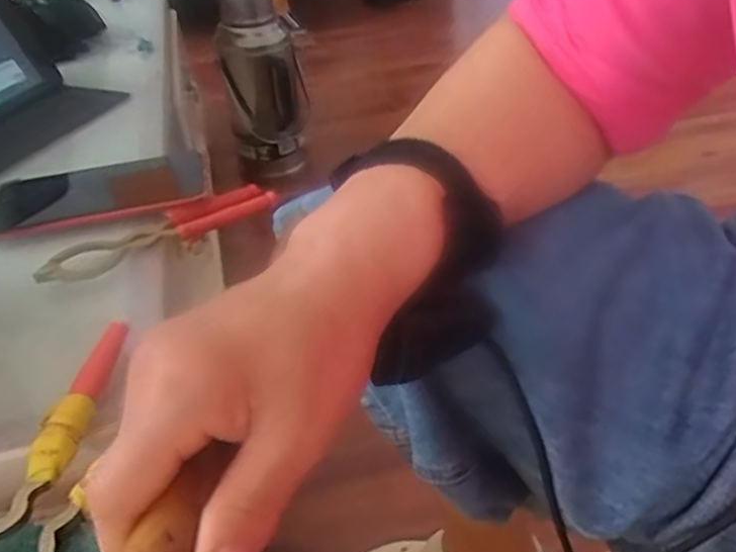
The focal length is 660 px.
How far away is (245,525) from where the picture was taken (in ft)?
0.653

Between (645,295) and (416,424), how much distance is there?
0.141m

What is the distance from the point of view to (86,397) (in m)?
0.327

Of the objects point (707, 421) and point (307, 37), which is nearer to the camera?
point (707, 421)

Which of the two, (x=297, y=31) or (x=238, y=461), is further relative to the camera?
(x=297, y=31)

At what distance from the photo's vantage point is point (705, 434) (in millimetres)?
337

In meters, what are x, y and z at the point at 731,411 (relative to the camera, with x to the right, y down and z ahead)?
(0.184, 0.069, 0.332)

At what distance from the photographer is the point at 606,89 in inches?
12.23

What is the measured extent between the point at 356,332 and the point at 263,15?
4.000ft

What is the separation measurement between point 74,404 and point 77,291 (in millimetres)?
114

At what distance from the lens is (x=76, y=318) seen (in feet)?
1.348

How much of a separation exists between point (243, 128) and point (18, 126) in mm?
820

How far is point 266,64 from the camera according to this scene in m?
1.414

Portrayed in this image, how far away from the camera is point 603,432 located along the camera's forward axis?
35.6cm

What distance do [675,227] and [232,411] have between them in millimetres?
273

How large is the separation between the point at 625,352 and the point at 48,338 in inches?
13.09

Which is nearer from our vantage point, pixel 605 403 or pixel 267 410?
pixel 267 410

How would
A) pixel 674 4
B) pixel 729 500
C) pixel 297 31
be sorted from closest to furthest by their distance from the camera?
pixel 674 4
pixel 729 500
pixel 297 31

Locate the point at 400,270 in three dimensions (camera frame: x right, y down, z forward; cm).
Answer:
(1.3, -0.2, 25.5)

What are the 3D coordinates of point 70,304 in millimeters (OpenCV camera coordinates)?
(-183, 18, 413)

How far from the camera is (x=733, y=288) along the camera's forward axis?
0.352 m

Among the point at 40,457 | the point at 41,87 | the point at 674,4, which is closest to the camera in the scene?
the point at 674,4

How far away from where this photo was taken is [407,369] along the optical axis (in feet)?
0.955
